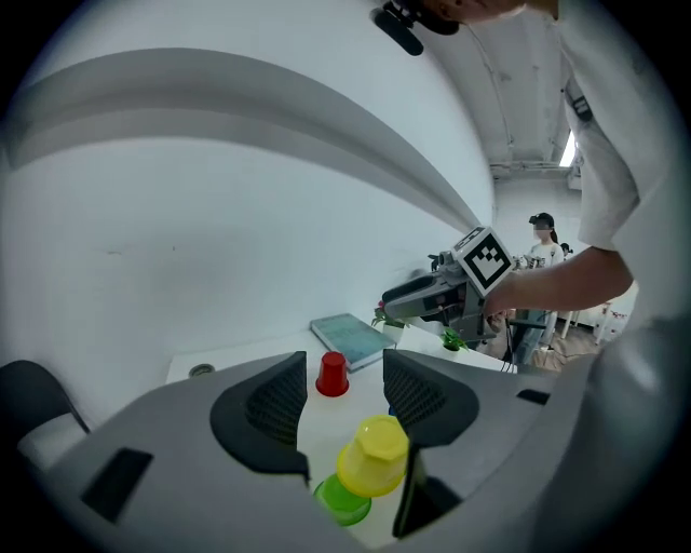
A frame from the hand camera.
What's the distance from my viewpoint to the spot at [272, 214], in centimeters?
42.0 cm

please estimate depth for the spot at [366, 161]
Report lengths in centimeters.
58.5 cm

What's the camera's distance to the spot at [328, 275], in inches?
22.6 in

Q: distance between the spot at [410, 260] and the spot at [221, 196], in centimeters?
90.3 cm

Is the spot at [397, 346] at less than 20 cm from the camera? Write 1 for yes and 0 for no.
0

